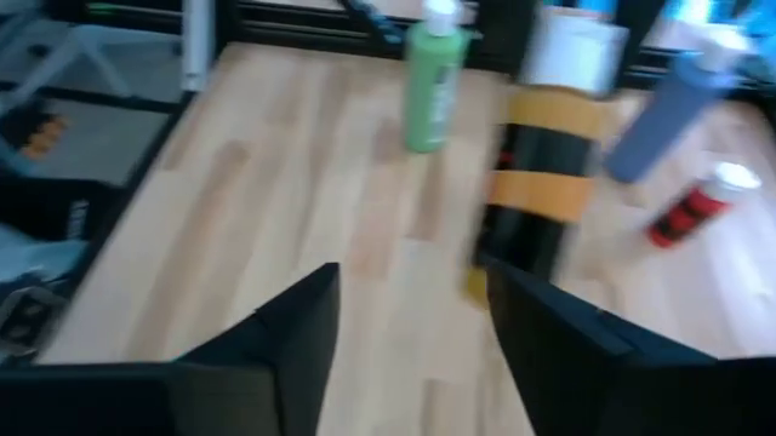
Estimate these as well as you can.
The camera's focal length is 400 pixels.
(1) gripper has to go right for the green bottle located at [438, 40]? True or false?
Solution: true
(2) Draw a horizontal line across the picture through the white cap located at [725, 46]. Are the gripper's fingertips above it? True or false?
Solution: False.
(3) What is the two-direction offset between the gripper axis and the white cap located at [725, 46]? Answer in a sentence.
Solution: Move the gripper 26.1 cm right and 7.1 cm up.
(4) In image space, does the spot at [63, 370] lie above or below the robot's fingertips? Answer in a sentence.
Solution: The spot at [63, 370] appears below the robot's fingertips in the picture.
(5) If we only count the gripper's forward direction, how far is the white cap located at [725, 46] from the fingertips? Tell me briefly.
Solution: About 24.5 cm along the axis.
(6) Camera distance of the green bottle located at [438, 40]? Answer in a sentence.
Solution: The green bottle located at [438, 40] sits about 34.7 cm away.
